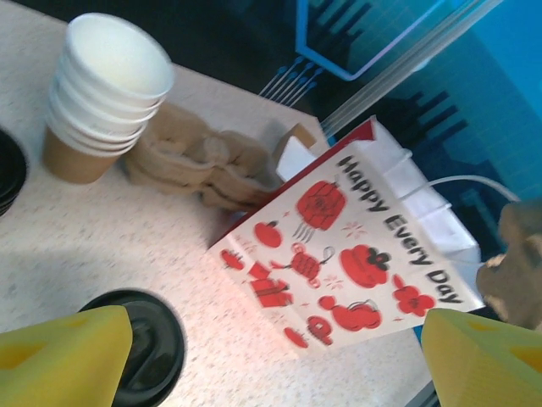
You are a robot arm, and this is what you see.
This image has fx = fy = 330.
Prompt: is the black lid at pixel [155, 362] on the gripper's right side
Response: Nope

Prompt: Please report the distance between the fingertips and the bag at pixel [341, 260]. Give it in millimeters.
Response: About 288 millimeters straight-line.

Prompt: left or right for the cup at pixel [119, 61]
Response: Left, judging by the image.

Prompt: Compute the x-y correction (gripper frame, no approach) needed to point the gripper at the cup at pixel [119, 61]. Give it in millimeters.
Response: It's 140 millimeters to the left and 53 millimeters up in the gripper's frame.

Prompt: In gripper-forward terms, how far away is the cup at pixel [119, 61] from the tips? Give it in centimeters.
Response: About 24.5 centimeters along the axis.

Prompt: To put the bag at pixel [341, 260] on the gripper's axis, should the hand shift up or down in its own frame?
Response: It's down.

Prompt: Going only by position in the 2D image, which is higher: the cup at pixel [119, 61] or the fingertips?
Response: The cup at pixel [119, 61] is higher in the 2D image.

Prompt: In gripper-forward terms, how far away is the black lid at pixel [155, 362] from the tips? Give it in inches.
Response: About 3.4 inches along the axis.

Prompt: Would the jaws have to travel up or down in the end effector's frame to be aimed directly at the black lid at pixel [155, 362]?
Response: Shift down.

